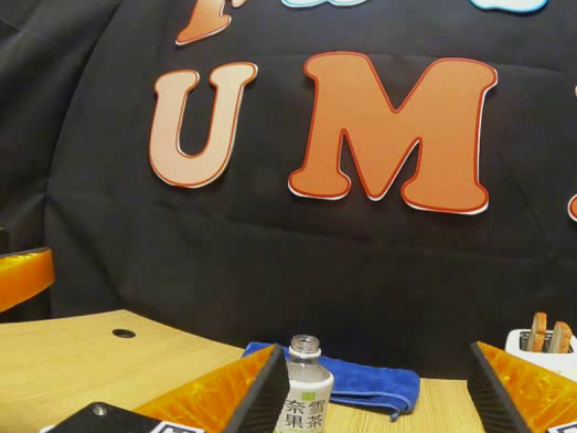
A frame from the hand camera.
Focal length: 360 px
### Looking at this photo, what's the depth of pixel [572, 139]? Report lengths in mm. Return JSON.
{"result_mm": 361}

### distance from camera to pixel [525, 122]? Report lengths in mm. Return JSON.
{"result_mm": 389}

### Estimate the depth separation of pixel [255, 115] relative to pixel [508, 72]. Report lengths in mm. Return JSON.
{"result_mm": 162}

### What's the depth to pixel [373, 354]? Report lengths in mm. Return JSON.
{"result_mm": 491}

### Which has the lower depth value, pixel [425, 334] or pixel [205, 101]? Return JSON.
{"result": "pixel [425, 334]"}

